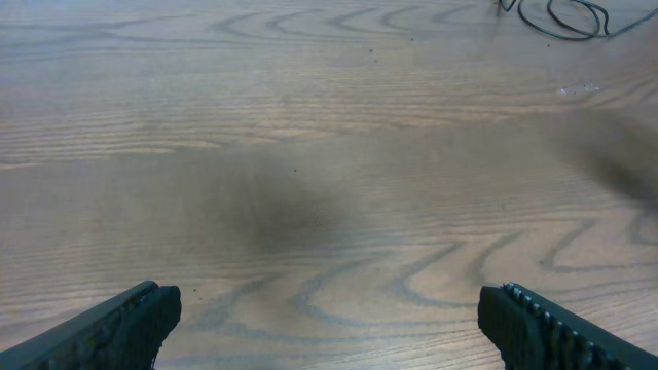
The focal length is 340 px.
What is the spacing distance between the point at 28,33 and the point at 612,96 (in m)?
0.959

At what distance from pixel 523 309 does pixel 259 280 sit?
327 millimetres

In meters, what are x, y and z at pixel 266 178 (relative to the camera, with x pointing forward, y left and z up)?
(0.431, 0.084, 0.009)

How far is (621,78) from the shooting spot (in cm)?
58.1

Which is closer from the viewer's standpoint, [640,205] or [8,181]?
[8,181]

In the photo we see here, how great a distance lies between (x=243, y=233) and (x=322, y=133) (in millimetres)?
178

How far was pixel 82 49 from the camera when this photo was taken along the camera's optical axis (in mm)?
518

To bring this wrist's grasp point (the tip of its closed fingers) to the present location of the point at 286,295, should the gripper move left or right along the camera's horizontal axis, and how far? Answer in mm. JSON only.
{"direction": "left", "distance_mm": 49}

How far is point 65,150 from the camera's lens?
42.9 centimetres

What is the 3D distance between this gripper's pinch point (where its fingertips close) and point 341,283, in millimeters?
290

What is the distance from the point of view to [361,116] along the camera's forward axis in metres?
0.493

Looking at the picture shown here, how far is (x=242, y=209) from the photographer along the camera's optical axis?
40.8cm

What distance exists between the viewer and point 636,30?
2.146 ft

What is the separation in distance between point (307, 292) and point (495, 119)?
15.00 inches

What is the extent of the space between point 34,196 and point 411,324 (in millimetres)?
464

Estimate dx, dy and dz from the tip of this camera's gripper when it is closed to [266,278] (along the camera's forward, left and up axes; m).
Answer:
(0.276, 0.072, -0.069)

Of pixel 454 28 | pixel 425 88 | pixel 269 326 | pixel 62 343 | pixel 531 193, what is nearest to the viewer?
pixel 62 343

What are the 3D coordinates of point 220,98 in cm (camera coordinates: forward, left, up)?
(49.1, 16.4, 12.8)

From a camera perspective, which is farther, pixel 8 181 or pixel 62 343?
pixel 8 181

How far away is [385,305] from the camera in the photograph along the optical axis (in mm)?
366

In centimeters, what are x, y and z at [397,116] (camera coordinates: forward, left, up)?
(49.9, -9.7, 10.2)

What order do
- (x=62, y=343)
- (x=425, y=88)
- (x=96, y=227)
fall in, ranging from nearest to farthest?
(x=62, y=343) → (x=96, y=227) → (x=425, y=88)

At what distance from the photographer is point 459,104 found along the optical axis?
0.521m

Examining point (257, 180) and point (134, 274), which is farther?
point (257, 180)

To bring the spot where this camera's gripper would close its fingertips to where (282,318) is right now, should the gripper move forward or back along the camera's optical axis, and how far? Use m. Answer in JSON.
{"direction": "forward", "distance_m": 0.257}

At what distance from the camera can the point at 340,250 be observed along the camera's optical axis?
0.393 m

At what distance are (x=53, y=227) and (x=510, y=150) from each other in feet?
1.959
